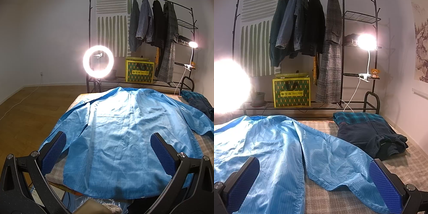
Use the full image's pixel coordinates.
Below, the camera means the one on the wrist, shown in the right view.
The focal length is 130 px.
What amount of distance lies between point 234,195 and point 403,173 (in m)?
0.48

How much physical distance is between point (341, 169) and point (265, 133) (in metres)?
0.37

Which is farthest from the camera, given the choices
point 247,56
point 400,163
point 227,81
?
point 247,56

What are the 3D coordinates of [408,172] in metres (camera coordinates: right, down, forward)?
(0.314, 0.219, 0.348)

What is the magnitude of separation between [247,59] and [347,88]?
3.766ft

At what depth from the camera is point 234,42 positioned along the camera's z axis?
97.2cm

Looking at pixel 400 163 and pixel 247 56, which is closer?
pixel 400 163

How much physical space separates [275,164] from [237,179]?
34.9 centimetres

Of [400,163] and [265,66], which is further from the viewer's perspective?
[265,66]

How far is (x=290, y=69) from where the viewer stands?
1.25 metres

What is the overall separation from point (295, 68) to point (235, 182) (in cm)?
129.4

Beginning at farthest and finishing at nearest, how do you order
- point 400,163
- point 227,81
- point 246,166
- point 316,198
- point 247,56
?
point 247,56
point 227,81
point 400,163
point 316,198
point 246,166

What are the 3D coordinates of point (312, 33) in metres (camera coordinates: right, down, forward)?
(-0.062, -0.557, 0.895)

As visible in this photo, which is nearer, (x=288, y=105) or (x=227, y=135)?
(x=227, y=135)

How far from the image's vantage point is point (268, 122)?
2.095 ft

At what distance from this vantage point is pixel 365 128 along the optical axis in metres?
0.56

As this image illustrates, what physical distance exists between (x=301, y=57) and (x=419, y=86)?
3.892 feet

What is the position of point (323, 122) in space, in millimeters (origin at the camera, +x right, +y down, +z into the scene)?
(17, 85, 719)

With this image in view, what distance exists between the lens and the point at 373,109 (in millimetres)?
1290

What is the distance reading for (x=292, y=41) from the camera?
949mm

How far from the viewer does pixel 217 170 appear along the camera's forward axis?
283 mm

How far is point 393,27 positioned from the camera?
1242mm

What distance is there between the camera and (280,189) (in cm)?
27.0
